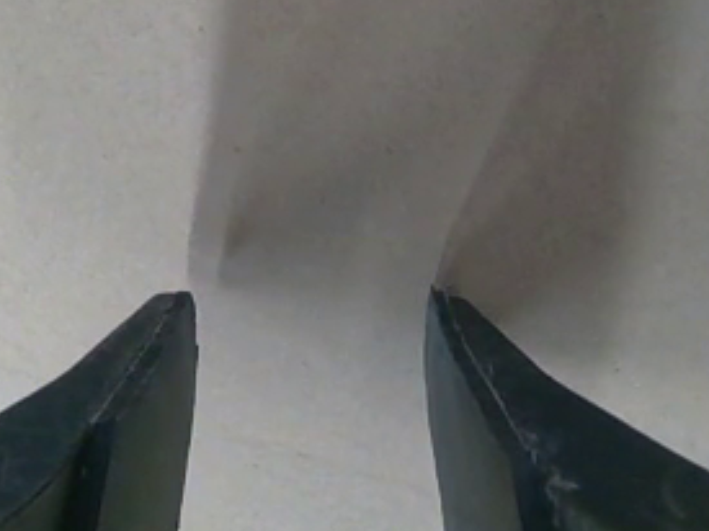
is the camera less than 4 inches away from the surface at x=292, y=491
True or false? False.
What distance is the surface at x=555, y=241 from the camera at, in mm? 143 millimetres.
